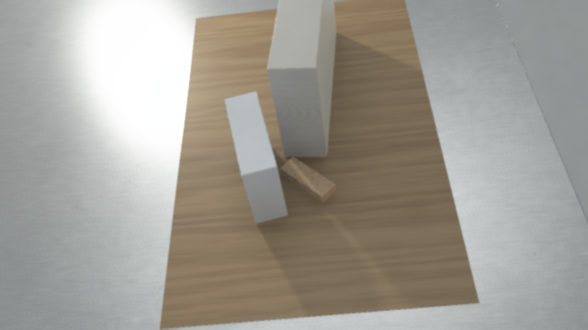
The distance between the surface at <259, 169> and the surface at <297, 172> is 9 centimeters.
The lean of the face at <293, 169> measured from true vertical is 89°.
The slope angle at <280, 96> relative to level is 90°.
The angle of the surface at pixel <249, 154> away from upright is 90°.
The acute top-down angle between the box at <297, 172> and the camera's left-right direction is 43°.
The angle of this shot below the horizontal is 50°.
